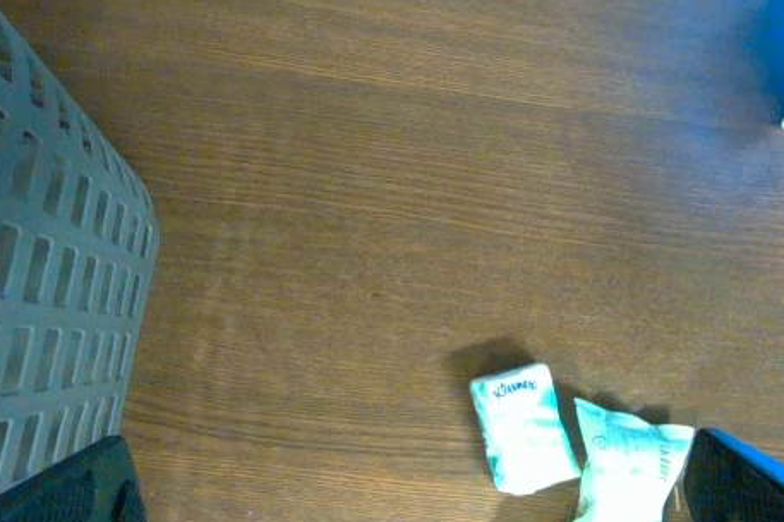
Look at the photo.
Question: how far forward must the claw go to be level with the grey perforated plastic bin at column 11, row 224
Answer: About 12.7 cm.

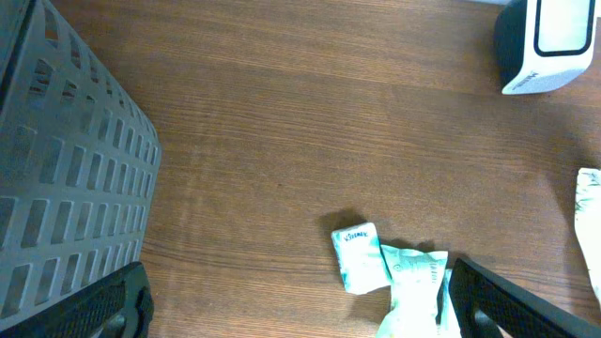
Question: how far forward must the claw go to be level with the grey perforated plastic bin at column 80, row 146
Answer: About 12.7 cm.

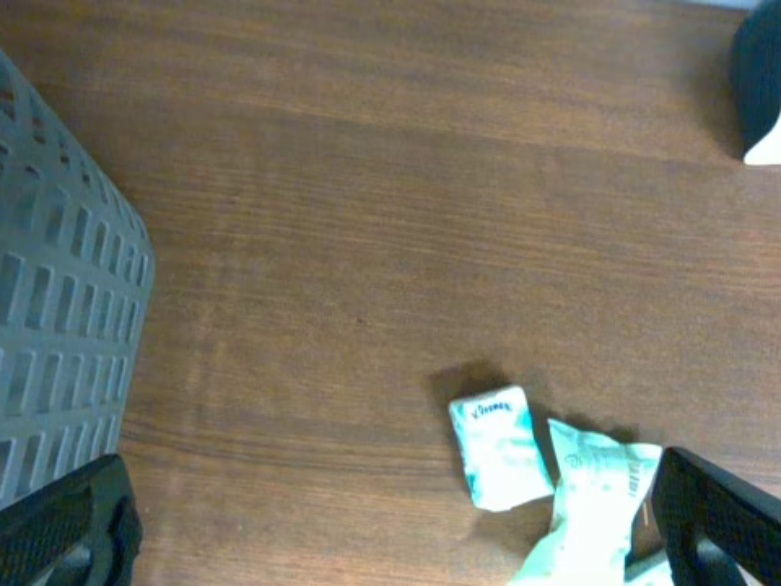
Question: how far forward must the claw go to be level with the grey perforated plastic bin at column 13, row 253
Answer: About 12.7 cm.

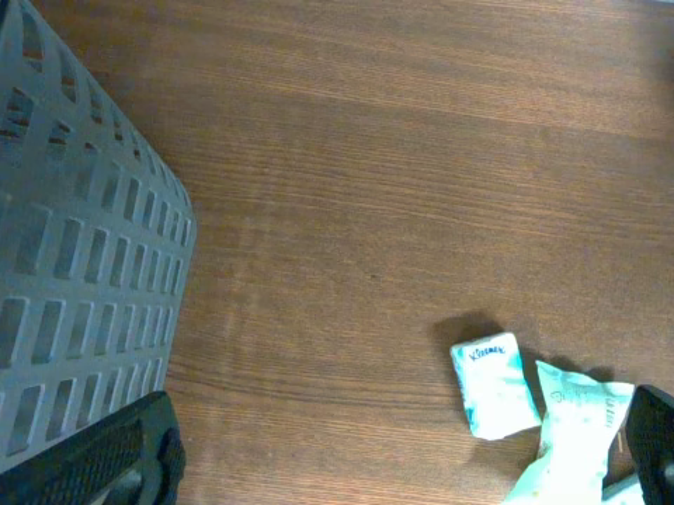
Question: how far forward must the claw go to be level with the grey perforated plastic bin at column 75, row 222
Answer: About 12.7 cm.

